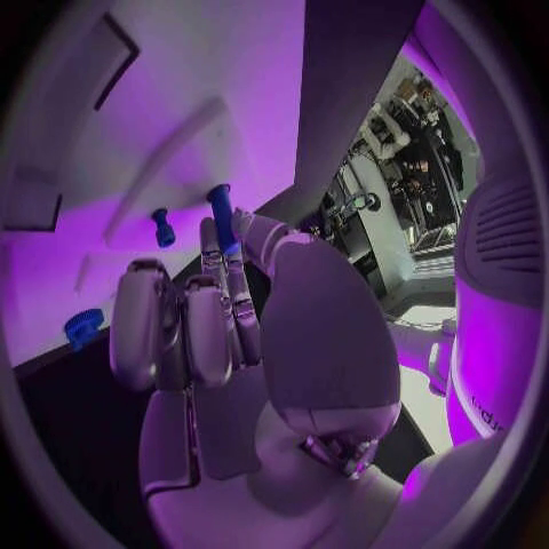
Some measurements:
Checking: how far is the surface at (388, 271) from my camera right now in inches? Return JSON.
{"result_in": 100.0}
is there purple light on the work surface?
Yes, the pale surface is lit with a purple glow.
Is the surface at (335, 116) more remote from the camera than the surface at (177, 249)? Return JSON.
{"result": false}
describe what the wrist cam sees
A robotic hand with several fingers reaches over a pale surface lit in purple, with a few blue parts on it. Black corner marks are visible on the surface at the left. A white piece of robot body is on the right, with a cluttered, brighter area of the room behind it.
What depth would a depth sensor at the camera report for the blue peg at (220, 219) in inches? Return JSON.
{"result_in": 4.6}
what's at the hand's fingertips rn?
a blue cylindrical part
